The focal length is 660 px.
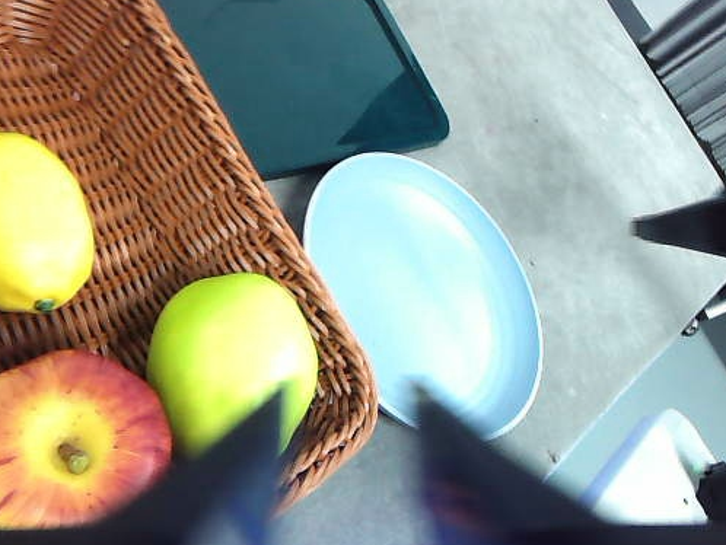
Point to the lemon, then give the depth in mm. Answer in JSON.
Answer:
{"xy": [10, 219], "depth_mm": 243}

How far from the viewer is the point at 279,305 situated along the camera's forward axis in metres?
0.273

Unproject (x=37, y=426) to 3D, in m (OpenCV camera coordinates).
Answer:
(-0.101, 0.048, 0.206)

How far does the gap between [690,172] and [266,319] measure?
2.490ft

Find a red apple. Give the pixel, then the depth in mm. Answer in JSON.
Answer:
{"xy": [48, 440], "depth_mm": 208}

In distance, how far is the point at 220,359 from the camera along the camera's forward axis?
0.251 metres

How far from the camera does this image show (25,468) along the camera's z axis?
19.9 centimetres

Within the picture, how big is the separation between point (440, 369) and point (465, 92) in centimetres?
28.6

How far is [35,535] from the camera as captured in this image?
0.190 feet

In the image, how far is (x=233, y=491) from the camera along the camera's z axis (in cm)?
10.1

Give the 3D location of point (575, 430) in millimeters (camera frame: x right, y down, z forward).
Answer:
(157, 117, 496)

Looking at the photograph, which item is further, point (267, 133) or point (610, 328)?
point (610, 328)

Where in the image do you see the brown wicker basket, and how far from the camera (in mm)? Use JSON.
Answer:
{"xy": [207, 191], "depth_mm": 326}

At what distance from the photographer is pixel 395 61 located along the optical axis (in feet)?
1.800

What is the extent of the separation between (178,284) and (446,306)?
203 mm

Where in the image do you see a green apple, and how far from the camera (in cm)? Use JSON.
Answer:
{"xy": [232, 360], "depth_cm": 25.2}

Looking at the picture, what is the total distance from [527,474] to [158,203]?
281 mm

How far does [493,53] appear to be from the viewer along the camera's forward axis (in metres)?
0.668

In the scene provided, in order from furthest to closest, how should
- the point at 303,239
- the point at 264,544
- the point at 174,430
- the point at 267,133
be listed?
1. the point at 267,133
2. the point at 303,239
3. the point at 174,430
4. the point at 264,544

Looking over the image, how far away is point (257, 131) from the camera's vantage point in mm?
416

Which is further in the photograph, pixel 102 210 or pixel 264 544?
pixel 102 210
